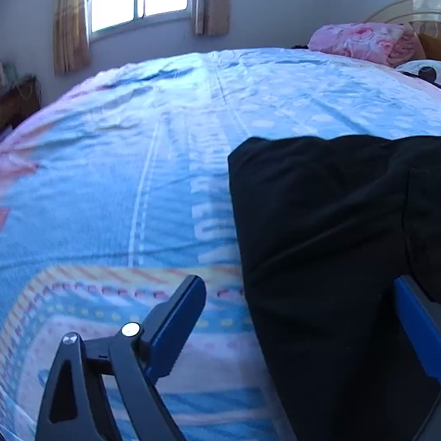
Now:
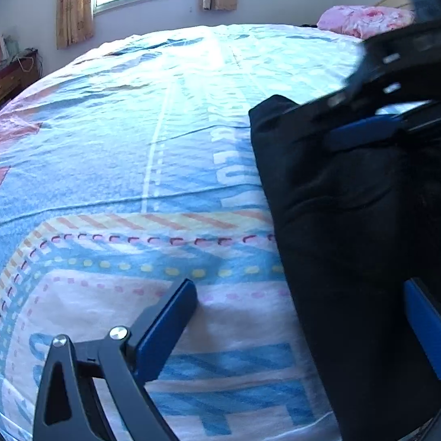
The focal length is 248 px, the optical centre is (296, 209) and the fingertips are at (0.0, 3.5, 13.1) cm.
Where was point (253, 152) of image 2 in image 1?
[231, 202]
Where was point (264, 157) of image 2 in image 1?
[241, 206]
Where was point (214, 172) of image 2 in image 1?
[191, 226]
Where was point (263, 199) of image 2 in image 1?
[236, 253]
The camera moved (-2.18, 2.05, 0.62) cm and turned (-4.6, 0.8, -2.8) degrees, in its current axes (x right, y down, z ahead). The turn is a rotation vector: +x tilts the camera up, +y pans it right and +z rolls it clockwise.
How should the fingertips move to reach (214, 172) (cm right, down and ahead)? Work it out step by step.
Match in image 1: (191, 226)
Lens distortion: too large to triangulate
Estimated depth ≈ 16.2 cm
Right of the camera ≈ -5.7 cm
Down from the camera ≈ -2.5 cm
From the fingertips = (right, down, depth) − fingertips = (-5.7, -2.5, 16.2) − (0.0, 3.5, 13.1) = (-5.7, -6.0, 3.1) cm
Between the fingers? no
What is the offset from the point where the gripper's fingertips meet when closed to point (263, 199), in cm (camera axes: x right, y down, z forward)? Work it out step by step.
Match in image 1: (236, 253)
Lens distortion: small
Corrected for the turn = (236, 253) rotated by (4.6, -0.8, 2.8) degrees = (231, 230)
Parallax in x = 231 − 263 = -32 px
Pixels from centre = 231 − 296 = -65 px
Depth = (focal length × move right − pixels from centre × move ahead) ÷ parallax = (248 × (-2.18) − (-65) × 0.62) ÷ (-32) = (-540.64 − (-40.3)) ÷ (-32) = -500.34 ÷ (-32) = 15.6 cm
Right of the camera = (x − centre x) × depth ÷ focal length = (263 − 296) × 15.6 ÷ 248 = -2.1 cm
Down from the camera = (y − centre y) × depth ÷ focal length = (199 − 209) × 15.6 ÷ 248 = -0.6 cm
From the fingertips = (right, down, depth) − fingertips = (-2.1, -0.6, 15.6) − (0.0, 3.5, 13.1) = (-2.1, -4.1, 2.5) cm
Between the fingers? no
